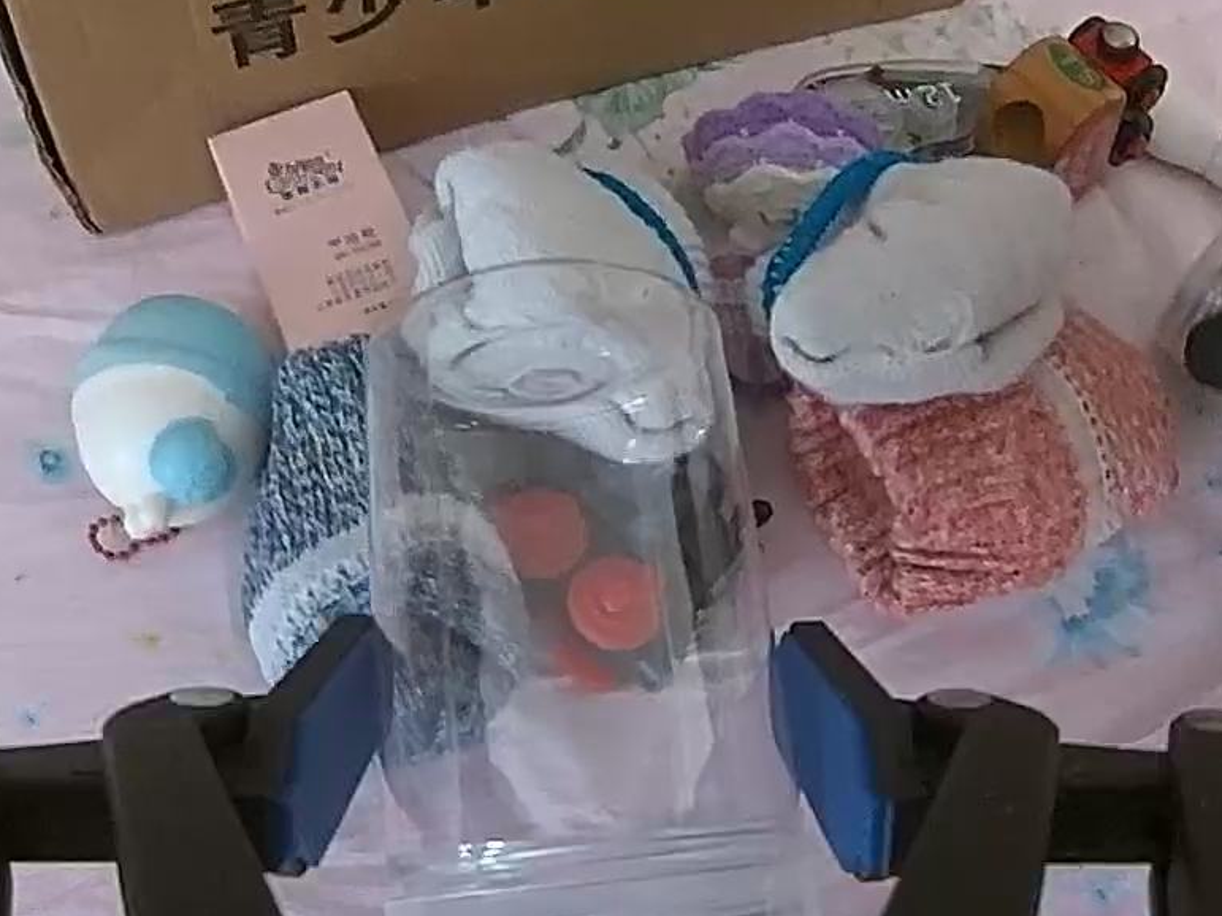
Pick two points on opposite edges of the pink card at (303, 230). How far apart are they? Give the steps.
Actual span ≈ 3.8 cm
Opposite edges: (245, 252), (398, 195)
Span in pixels = √((398 - 245)² + (252 - 195)²) = 163 px
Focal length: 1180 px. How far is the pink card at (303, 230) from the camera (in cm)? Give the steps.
Depth = focal length · actual span / span in pixels = 1180 · 3.8 / 163 = 27.5 cm
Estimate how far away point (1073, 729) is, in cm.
23.7
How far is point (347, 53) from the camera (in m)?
0.288
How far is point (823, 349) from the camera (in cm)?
22.3
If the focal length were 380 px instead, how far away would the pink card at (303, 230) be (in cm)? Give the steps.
Depth = focal length · actual span / span in pixels = 380 · 3.8 / 163 = 8.9 cm
